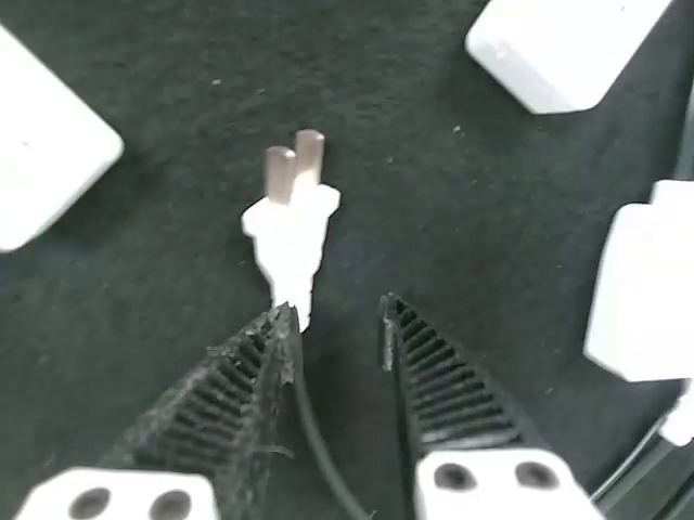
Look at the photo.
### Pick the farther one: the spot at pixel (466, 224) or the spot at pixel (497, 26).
The spot at pixel (466, 224).

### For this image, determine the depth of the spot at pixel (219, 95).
About 0.112 meters.

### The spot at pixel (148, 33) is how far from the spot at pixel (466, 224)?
About 0.090 meters.

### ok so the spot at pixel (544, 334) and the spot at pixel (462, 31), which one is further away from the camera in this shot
The spot at pixel (544, 334).

